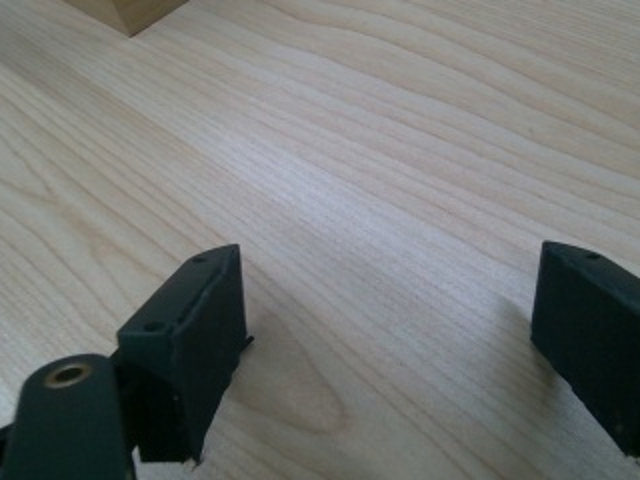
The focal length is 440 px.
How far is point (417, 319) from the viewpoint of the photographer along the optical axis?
4.14 inches

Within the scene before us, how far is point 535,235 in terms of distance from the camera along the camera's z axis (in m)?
0.11

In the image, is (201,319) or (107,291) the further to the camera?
(107,291)

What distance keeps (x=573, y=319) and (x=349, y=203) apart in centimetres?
6.6

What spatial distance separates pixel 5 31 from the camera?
6.76 inches

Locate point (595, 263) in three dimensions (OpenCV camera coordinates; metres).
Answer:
(0.050, 0.004, 0.075)

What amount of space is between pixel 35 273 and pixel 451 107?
13.0 centimetres

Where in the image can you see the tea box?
(131,15)

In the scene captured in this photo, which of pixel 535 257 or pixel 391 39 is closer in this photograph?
pixel 535 257

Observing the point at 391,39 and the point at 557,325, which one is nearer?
the point at 557,325

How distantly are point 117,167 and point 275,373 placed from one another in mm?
80

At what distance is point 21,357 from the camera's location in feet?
0.35

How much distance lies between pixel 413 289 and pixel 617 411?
2.05 inches

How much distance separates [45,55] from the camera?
0.16m

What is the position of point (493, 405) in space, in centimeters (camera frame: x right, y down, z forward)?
(3.9, 3.7, 9.4)

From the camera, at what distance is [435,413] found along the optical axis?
0.09m

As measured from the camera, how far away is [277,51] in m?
0.16

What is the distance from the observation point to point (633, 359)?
0.200 ft
